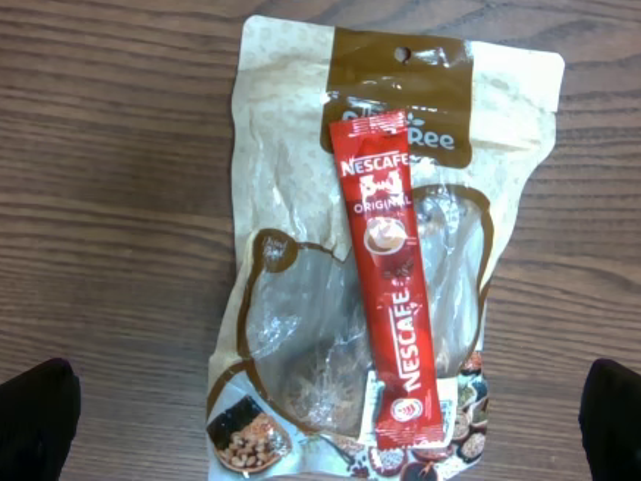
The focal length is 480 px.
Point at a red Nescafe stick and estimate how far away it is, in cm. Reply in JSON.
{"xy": [370, 138], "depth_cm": 20.6}
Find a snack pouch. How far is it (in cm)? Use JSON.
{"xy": [295, 406], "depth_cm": 23.1}
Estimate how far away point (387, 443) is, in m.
0.23
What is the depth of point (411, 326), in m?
0.21
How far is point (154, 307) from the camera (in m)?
0.25
